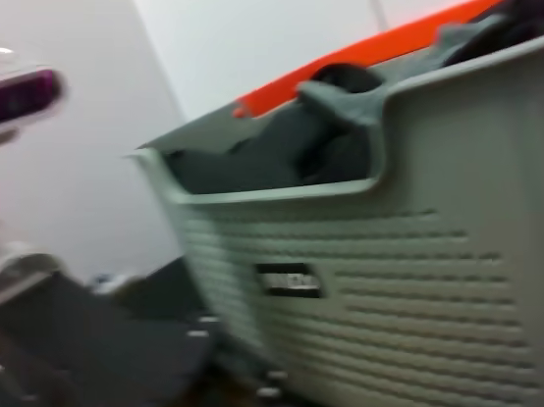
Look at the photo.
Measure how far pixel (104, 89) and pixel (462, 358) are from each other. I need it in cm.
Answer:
It comes to 67.3 cm.
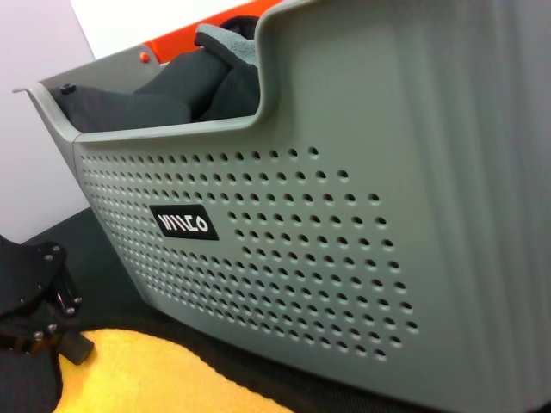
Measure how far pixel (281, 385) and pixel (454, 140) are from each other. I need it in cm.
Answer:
It comes to 19.3 cm.
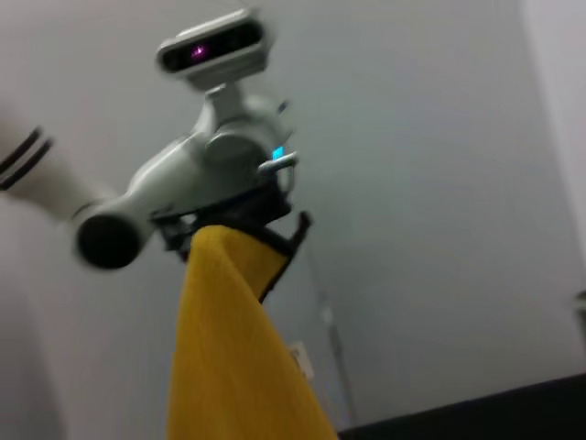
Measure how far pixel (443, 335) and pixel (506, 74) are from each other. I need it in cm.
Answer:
It comes to 40.1 cm.
